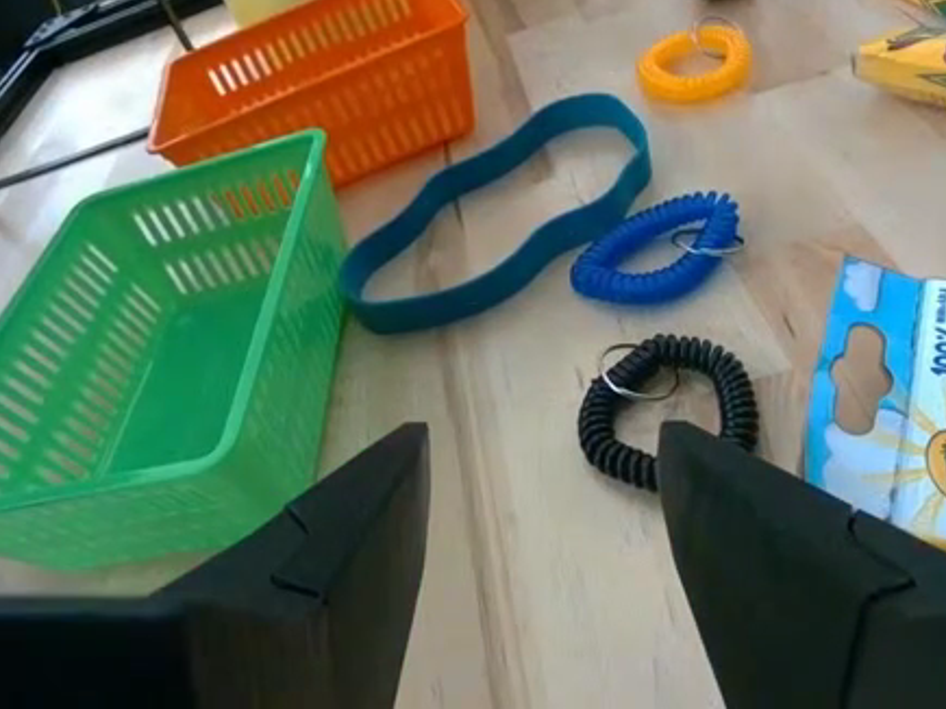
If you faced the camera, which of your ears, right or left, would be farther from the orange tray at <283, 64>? left
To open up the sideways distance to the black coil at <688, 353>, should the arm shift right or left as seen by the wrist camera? left
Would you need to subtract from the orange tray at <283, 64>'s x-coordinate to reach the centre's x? no
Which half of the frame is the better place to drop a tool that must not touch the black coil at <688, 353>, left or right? left
